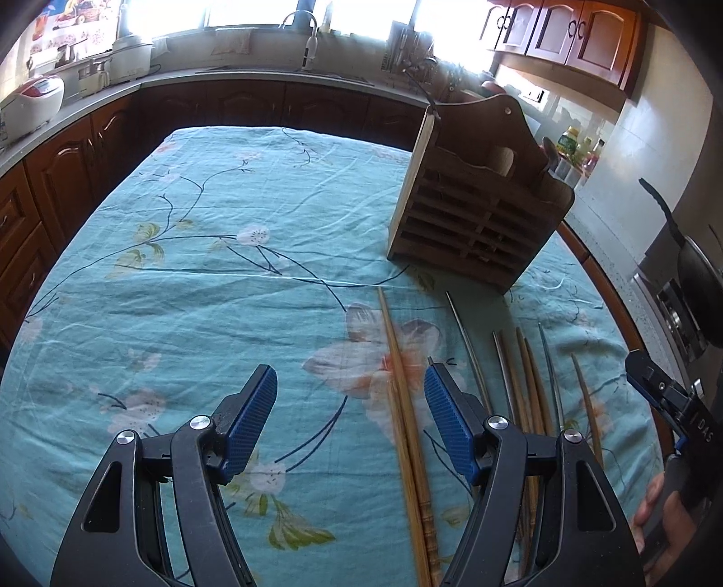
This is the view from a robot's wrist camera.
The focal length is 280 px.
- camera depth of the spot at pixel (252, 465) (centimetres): 12.6
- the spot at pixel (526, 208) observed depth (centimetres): 19.7
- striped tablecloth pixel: Not found
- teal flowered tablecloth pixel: (204, 271)
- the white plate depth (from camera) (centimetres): Not in this picture
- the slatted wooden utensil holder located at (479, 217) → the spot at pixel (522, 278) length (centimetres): 14.4
